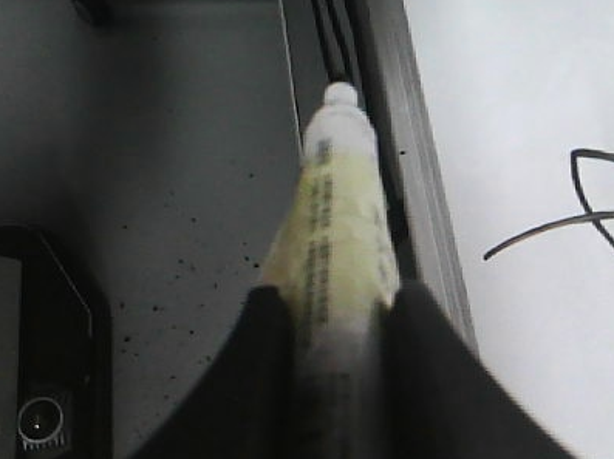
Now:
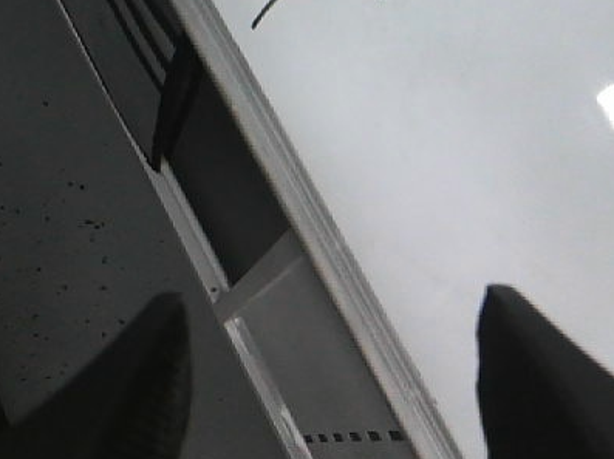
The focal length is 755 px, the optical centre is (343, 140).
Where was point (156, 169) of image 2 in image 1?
hidden
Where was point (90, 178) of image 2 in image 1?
[265, 259]
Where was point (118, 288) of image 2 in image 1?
hidden
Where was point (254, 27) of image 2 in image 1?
[486, 258]
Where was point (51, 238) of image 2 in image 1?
[212, 306]
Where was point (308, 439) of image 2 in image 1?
out of view
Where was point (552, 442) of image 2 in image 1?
on the gripper
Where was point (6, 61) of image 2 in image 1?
[230, 125]
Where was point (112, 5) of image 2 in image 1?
hidden
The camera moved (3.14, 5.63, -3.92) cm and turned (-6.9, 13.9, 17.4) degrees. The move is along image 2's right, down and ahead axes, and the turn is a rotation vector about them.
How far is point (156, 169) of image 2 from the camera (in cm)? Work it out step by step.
Match in image 1: hidden, so can't triangulate
Depth by eye ≈ 72.2 cm
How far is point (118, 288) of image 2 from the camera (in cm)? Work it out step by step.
Match in image 1: hidden, so can't triangulate
Depth by eye ≈ 109.5 cm
